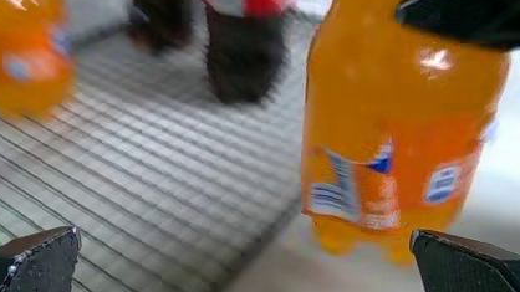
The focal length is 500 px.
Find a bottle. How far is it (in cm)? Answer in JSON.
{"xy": [402, 97], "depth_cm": 13.8}
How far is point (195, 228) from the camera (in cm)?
26.4
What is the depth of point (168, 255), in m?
0.249
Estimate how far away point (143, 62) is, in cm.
41.3
